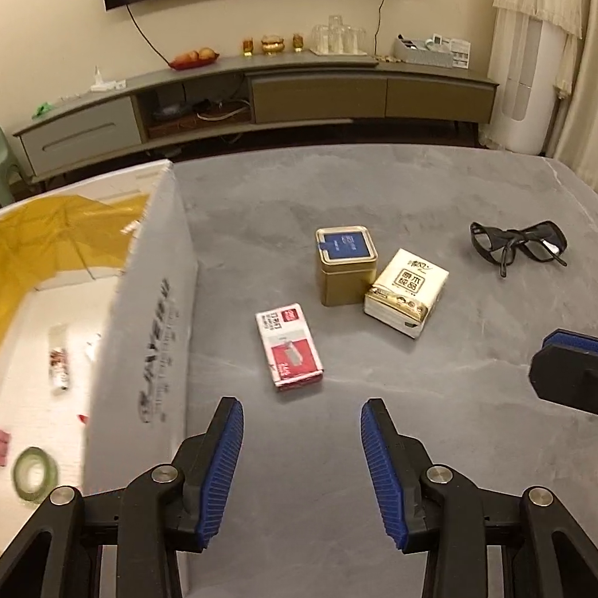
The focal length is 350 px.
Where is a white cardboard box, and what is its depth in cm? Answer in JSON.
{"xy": [155, 329], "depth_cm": 20.2}
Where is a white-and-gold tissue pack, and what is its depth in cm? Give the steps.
Pixel: (407, 293)
Endpoints: (376, 278), (434, 307)
Span in pixels = sqrt((434 - 376)^2 + (307 - 278)^2) = 65 px
Actual span ≈ 5.4 cm
Distance = focal length * actual span / span in pixels = 350 * 5.4 / 65 = 29.1 cm
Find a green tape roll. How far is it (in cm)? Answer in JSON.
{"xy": [36, 473], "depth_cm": 20.2}
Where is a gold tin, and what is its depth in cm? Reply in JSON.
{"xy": [346, 266], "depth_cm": 27.7}
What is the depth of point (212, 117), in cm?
130.3
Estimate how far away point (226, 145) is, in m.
1.503
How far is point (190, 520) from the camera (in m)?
0.067
